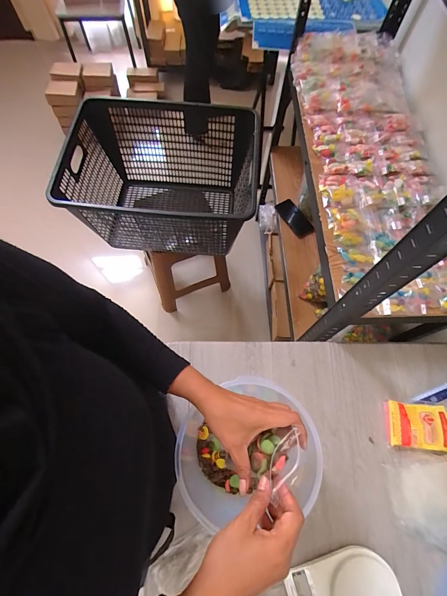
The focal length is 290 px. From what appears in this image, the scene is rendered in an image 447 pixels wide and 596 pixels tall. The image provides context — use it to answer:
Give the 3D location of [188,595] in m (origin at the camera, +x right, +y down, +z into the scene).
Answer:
(-0.033, 0.282, 0.279)

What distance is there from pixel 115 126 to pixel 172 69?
1.22 metres

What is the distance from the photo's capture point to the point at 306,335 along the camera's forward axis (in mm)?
799

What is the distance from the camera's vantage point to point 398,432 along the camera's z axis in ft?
1.93

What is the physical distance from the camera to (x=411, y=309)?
0.60 m

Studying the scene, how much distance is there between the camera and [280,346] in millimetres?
678

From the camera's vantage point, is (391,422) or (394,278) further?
(391,422)

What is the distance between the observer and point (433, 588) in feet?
1.68

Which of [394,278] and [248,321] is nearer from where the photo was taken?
[394,278]

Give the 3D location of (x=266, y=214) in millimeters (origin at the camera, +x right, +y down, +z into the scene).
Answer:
(214, -413, 1459)

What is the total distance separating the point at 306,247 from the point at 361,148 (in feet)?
1.20

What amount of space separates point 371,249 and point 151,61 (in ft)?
6.22

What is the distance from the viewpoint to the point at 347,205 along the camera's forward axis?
68.6 centimetres

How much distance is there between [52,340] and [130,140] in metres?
0.98

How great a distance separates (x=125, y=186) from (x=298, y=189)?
69.0 cm

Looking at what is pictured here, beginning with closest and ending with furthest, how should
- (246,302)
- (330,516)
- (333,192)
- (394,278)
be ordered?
1. (394,278)
2. (330,516)
3. (333,192)
4. (246,302)

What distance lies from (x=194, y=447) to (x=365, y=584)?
35.6cm

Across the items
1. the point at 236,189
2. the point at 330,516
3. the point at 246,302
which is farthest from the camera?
the point at 246,302

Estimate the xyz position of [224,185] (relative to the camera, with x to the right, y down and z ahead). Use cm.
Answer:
(0.6, -44.2, 115.5)

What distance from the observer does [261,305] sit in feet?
7.22

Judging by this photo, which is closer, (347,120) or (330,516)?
(330,516)

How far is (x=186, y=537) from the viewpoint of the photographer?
1.751 feet

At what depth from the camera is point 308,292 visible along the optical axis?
97.2 centimetres
